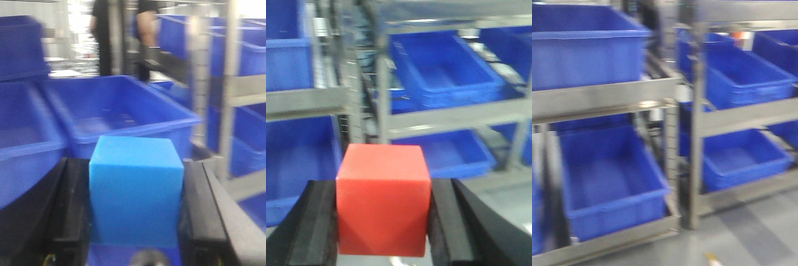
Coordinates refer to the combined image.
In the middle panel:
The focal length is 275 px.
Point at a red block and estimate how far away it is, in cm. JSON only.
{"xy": [383, 196], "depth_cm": 9.9}
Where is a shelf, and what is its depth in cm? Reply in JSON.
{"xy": [287, 103], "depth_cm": 79.2}
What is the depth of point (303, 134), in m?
1.348
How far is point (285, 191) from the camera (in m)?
1.167
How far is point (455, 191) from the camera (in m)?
0.101
